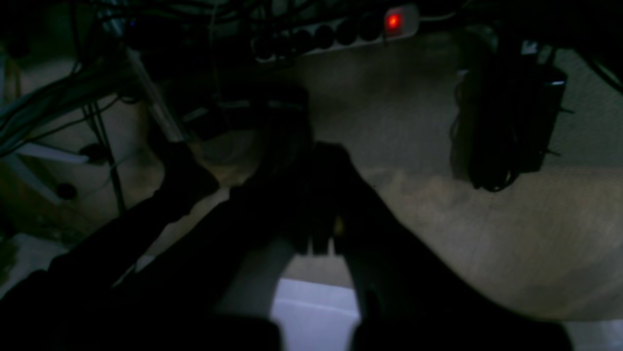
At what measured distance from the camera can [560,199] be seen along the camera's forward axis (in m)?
0.300

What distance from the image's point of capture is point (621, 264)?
1.057 ft

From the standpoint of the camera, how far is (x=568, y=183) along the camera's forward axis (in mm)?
289

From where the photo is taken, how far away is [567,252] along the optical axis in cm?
33.5

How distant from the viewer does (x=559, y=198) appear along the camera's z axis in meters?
0.300

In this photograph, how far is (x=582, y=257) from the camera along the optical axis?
332 millimetres

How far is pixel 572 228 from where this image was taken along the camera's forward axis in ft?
1.036

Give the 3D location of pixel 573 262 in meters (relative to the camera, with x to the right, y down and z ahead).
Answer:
(0.336, 0.110, 0.340)

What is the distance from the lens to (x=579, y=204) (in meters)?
0.298

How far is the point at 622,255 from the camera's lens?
31.6 centimetres
